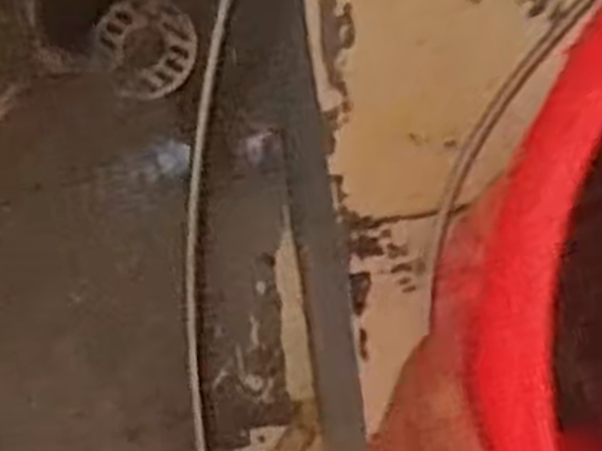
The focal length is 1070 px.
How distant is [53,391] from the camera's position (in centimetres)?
76.5

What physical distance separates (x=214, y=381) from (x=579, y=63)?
0.48 m

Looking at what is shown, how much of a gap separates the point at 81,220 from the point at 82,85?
9.8 centimetres

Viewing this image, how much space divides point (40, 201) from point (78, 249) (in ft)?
0.15

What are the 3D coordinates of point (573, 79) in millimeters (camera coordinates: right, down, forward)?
(76, -41, 310)

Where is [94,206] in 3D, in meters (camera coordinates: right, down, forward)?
(-0.151, -0.014, 0.768)

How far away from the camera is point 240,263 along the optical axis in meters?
0.75

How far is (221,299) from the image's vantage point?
0.75 m

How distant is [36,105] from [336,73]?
0.938 feet

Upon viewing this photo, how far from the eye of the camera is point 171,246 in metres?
0.76

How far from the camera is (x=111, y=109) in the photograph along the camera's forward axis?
768mm

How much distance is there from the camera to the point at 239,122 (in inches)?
29.37

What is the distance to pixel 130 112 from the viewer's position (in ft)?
2.52

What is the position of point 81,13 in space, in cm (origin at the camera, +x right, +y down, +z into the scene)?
(-16.1, -15.4, 77.5)

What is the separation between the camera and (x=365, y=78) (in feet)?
1.90

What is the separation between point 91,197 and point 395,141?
279 mm

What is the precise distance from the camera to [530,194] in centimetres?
30.4
